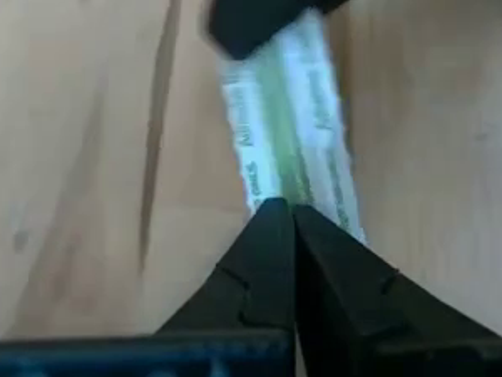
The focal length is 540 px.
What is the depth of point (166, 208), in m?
0.11
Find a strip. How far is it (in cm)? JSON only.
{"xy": [297, 190], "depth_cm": 11.3}
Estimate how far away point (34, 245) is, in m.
0.10
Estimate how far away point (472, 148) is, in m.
0.13
